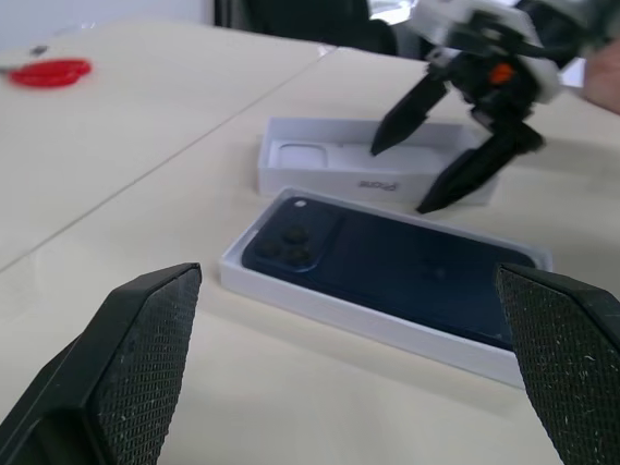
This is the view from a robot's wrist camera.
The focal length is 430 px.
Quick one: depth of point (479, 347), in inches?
7.6 inches
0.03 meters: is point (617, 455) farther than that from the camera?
Yes
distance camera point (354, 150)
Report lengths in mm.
370 millimeters
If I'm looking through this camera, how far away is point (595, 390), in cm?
6.6 centimeters
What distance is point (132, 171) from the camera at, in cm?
33.9 centimeters
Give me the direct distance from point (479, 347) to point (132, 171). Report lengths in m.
0.281 meters
